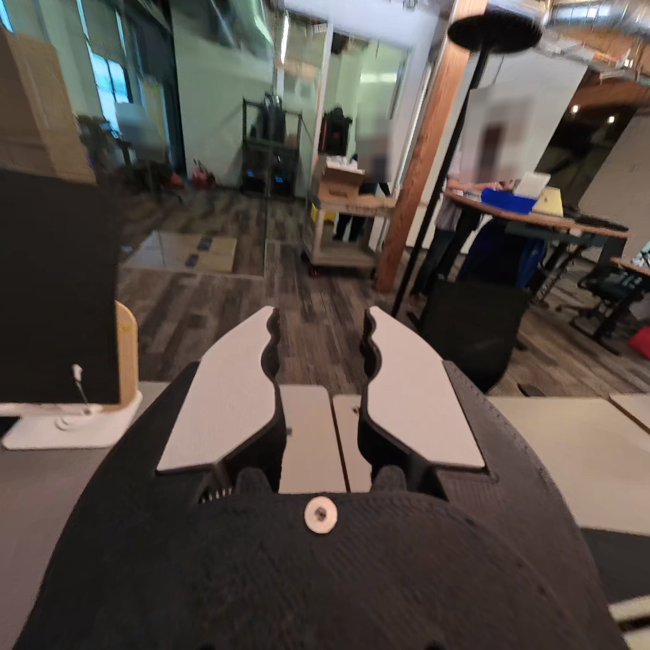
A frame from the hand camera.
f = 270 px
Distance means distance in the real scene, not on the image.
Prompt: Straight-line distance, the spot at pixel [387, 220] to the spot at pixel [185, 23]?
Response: approximately 5.21 meters

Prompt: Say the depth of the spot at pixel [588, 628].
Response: approximately 0.04 meters

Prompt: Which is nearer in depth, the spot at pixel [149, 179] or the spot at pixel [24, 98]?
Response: the spot at pixel [24, 98]

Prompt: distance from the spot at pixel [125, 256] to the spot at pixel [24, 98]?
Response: approximately 1.32 meters

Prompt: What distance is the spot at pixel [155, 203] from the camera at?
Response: approximately 4.69 meters

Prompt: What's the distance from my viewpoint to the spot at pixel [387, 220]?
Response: approximately 4.45 meters

